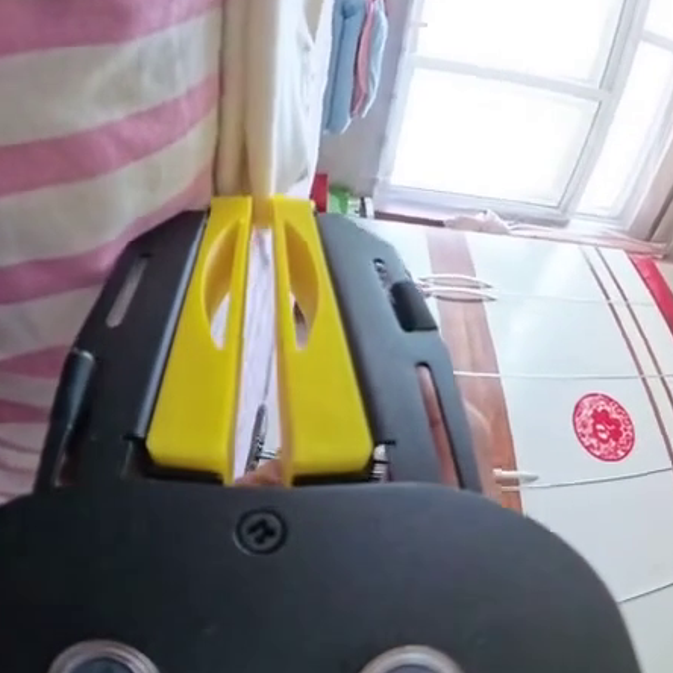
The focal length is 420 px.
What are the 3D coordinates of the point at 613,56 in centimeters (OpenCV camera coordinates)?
(200.1, -168.2, 217.5)

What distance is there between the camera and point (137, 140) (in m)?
0.115

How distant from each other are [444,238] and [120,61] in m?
2.695

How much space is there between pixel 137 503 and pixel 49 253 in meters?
0.104

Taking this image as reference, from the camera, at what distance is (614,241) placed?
302.2 cm

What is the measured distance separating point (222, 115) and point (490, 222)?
289.4 centimetres

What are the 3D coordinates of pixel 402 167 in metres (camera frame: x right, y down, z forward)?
(0.488, -1.144, 2.806)

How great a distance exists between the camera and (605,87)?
2.346 metres

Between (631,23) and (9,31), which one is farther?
(631,23)

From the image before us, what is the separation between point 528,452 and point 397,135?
195.3 centimetres

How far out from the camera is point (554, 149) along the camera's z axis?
275.6 cm

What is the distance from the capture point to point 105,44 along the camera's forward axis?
0.272 ft

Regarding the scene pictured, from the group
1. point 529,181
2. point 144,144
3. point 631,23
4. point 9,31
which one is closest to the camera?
point 9,31

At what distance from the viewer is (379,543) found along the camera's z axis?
0.181ft

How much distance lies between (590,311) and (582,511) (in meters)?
1.226

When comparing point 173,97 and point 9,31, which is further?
point 173,97

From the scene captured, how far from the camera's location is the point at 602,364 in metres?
2.150

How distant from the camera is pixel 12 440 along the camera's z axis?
0.601 ft

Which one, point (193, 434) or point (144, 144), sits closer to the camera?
point (193, 434)

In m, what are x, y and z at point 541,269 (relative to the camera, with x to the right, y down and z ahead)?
(1.318, -0.357, 2.586)

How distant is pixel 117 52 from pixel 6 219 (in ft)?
0.202

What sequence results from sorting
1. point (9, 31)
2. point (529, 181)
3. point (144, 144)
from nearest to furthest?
point (9, 31), point (144, 144), point (529, 181)

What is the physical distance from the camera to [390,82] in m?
2.176
